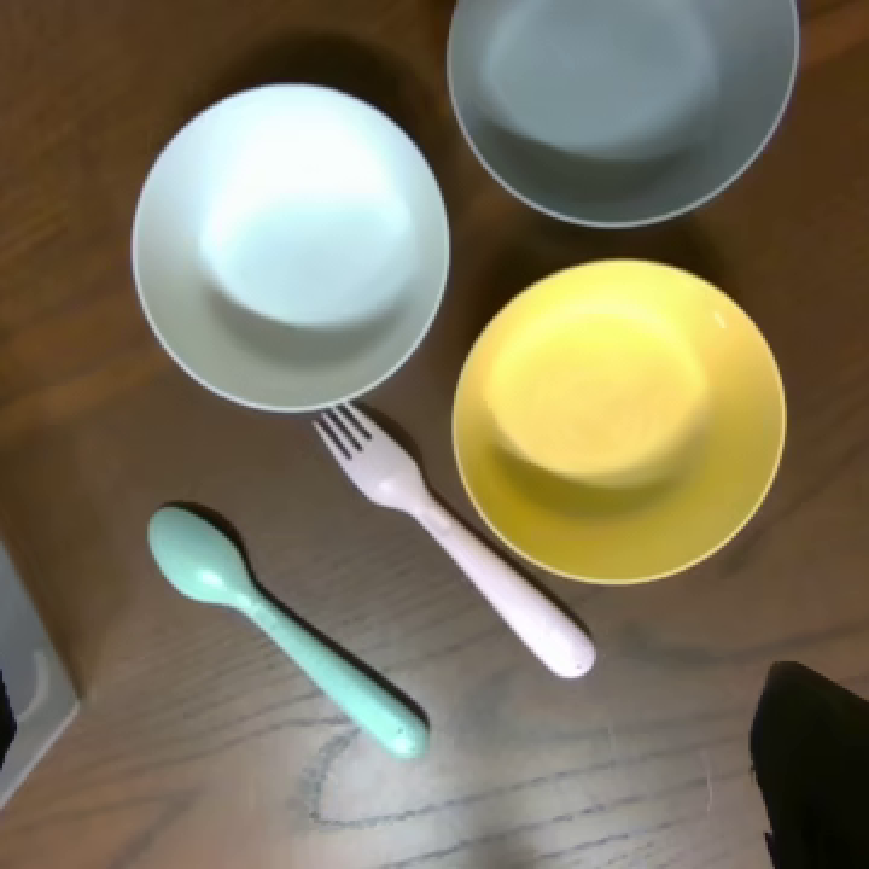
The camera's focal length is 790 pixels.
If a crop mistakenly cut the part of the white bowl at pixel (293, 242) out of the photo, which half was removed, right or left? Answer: Left.
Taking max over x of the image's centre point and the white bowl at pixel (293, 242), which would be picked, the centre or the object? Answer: The centre.
